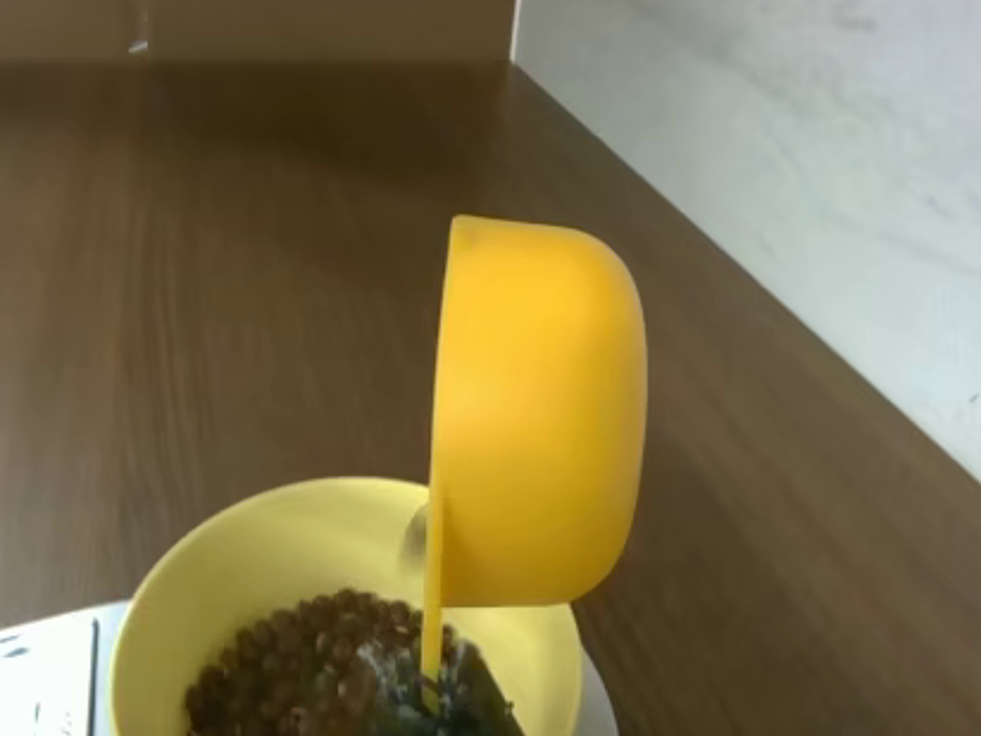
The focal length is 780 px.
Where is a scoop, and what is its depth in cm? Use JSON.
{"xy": [539, 410], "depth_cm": 10.0}
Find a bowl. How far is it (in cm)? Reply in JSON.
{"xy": [301, 544], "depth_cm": 24.5}
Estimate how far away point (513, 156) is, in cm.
69.4
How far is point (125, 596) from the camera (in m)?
0.304
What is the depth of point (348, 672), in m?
0.236
